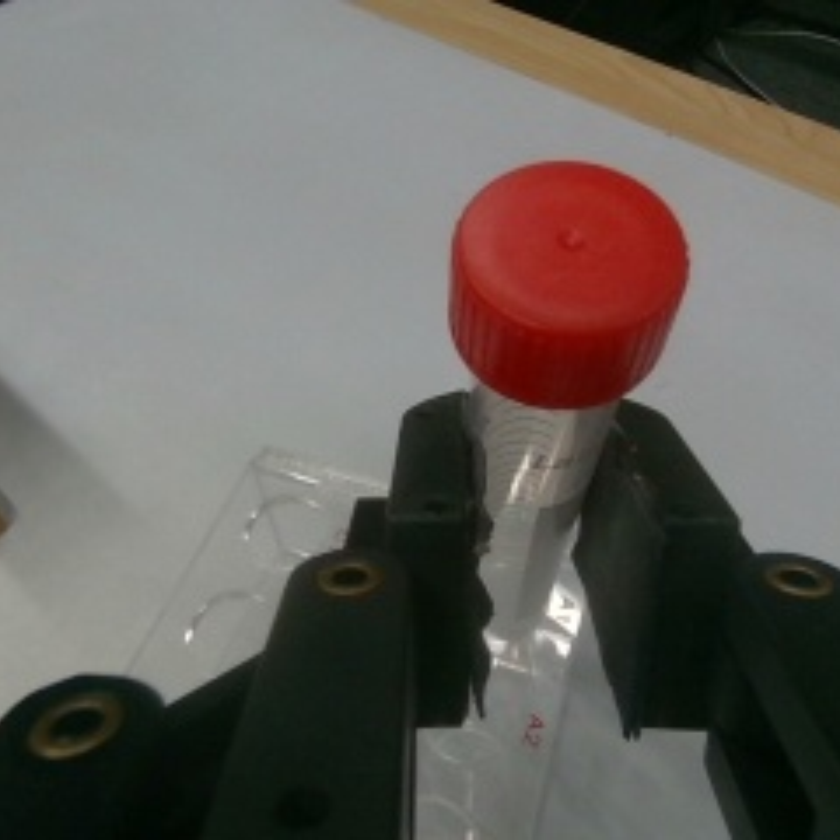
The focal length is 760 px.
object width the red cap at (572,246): 16 mm
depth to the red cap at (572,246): 55 mm
